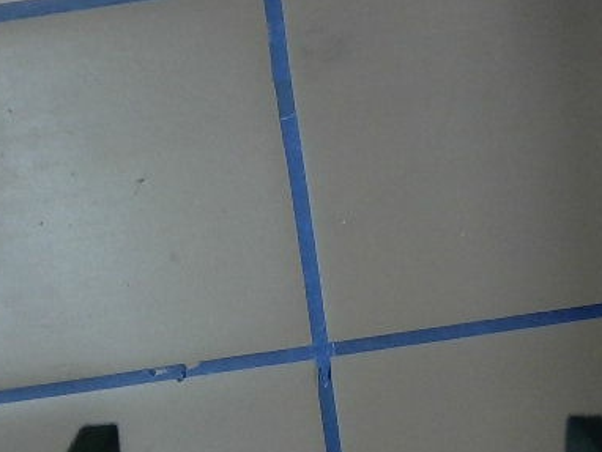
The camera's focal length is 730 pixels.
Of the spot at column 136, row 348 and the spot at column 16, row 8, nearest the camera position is the spot at column 16, row 8.
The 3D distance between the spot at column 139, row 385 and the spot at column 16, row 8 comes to 24.8 centimetres.
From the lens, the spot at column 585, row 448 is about 13.8 centimetres away.
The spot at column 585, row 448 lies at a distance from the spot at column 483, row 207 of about 32.9 centimetres.
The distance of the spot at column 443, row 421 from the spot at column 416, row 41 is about 25.3 centimetres.
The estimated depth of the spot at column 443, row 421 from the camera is 50.5 centimetres.
